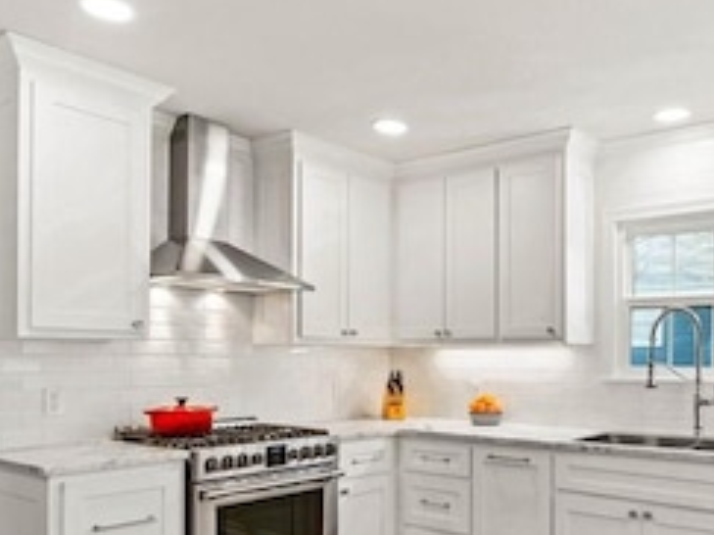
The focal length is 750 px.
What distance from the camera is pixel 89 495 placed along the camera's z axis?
277 centimetres

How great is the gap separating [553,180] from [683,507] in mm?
1768

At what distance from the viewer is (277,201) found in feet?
13.5

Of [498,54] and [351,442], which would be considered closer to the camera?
[498,54]

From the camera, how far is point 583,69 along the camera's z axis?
9.85ft

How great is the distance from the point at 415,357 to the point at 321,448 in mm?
1434

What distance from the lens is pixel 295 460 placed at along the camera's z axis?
11.0 ft

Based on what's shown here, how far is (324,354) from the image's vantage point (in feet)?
14.8

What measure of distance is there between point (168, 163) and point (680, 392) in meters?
2.77

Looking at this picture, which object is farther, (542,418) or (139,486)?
(542,418)

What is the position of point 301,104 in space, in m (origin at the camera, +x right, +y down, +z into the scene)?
(-0.21, -0.72, 3.62)

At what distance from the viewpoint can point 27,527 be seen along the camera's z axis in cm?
278

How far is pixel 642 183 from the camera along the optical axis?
3.81 m

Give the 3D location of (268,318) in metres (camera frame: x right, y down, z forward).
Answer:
(-0.43, 0.30, 4.11)

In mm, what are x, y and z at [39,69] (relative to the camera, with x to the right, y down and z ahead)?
(-1146, -712, 3124)

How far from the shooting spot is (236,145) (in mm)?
4136

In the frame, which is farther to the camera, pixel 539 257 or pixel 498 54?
pixel 539 257

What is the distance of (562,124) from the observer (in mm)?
3724

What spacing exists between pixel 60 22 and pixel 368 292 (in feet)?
6.79

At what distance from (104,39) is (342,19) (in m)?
0.91

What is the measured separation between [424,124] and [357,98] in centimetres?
47
